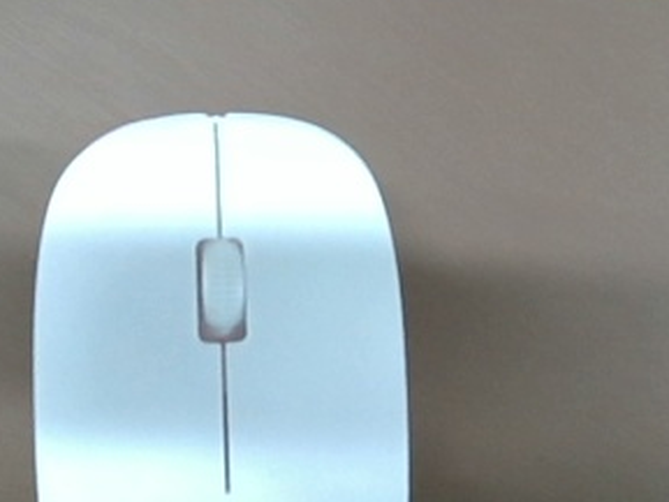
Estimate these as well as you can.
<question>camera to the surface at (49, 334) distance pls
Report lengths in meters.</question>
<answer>Looks like 0.127 meters.</answer>
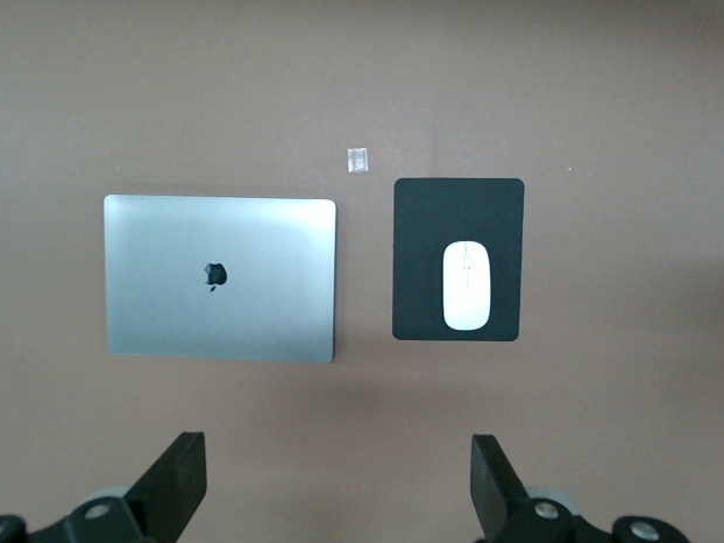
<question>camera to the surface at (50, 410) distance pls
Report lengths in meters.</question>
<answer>Looks like 0.623 meters.</answer>
